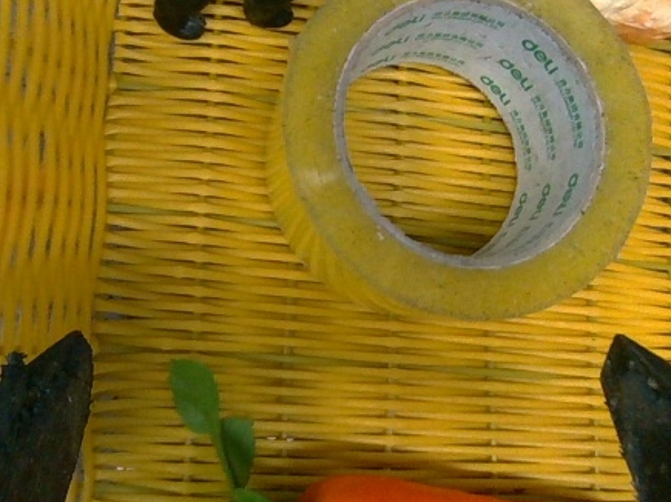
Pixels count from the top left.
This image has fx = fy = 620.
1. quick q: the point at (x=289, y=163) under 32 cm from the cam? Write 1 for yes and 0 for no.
1
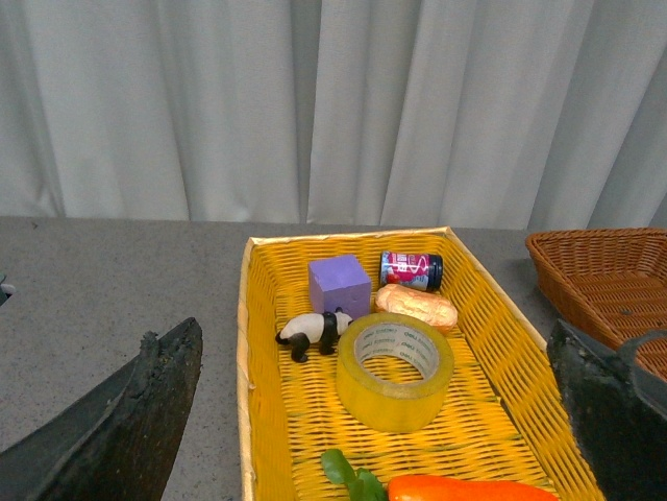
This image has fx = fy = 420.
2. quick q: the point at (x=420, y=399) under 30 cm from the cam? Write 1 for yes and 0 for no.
0
